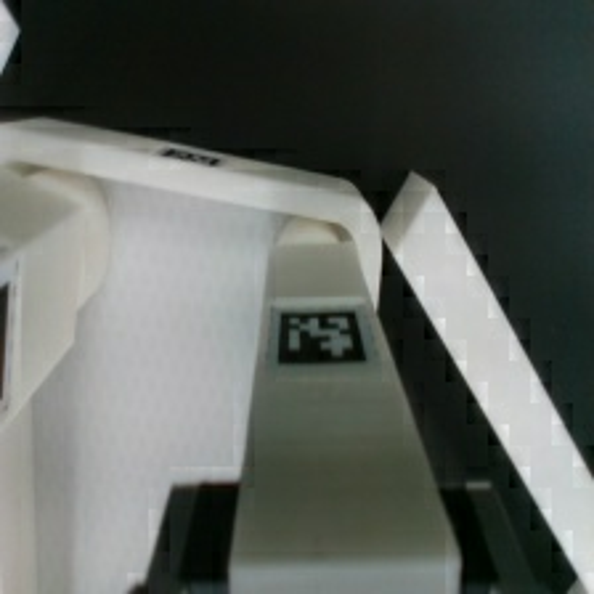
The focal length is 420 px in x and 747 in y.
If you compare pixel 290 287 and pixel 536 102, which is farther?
pixel 536 102

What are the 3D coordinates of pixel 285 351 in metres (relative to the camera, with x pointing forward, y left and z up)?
(0.091, 0.004, -0.007)

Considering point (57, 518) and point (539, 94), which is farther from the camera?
point (57, 518)

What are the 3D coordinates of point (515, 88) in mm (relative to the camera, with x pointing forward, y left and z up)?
(177, -90, 48)

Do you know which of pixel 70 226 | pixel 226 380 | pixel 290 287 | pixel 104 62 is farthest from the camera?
pixel 226 380

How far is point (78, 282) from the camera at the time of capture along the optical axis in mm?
155

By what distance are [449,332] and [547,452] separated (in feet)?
0.17

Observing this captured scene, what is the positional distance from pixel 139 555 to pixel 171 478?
0.03 metres

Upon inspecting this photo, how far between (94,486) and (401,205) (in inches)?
6.23

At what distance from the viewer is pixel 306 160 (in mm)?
179

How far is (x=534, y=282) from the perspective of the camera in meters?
0.19

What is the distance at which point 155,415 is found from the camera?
194 millimetres

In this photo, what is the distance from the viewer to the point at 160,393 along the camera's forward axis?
0.19m

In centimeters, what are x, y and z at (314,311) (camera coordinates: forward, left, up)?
(10.3, -0.3, -0.3)

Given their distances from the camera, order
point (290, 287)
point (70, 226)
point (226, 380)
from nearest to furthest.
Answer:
1. point (290, 287)
2. point (70, 226)
3. point (226, 380)

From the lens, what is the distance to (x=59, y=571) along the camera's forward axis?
0.20 metres

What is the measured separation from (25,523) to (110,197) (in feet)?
0.33

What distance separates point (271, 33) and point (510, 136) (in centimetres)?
10.4

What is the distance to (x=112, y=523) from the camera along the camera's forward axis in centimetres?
20.2

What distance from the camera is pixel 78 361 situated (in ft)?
0.62

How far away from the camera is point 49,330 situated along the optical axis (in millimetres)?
139

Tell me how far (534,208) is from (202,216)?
0.14 m

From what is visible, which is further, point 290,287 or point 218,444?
point 218,444
